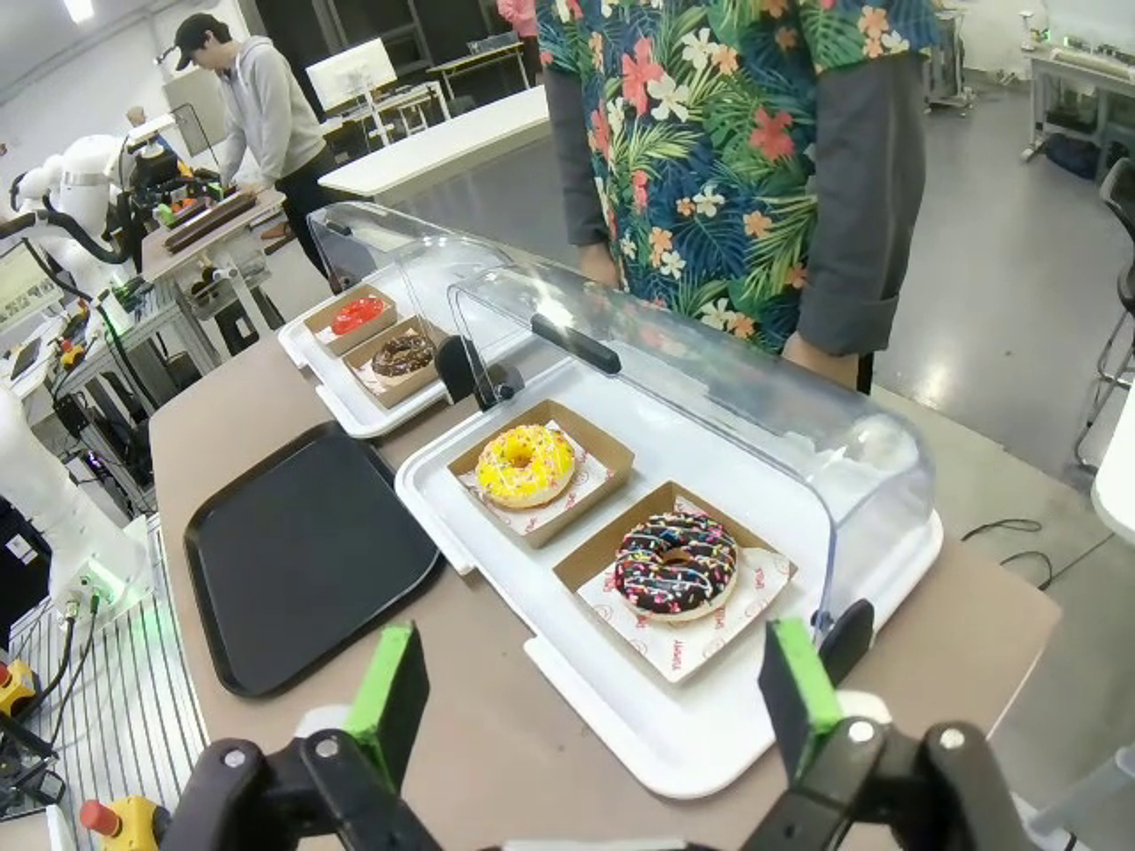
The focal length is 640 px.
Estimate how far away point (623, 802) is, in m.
0.381
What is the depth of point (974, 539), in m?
1.276
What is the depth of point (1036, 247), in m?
2.116
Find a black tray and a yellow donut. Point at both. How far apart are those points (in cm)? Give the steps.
Black tray: pixel (305, 550), depth ≈ 64.0 cm
Yellow donut: pixel (525, 465), depth ≈ 61.5 cm
Gap in the image plane ≈ 25.7 cm
Depth gap = 64.0 - 61.5 = 2.5 cm
Straight-line distance = √(gap in the image plane² + depth gap²) = √(25.7² + 2.5²) = 25.8 cm
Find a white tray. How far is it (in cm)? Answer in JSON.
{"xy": [687, 736], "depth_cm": 39.8}
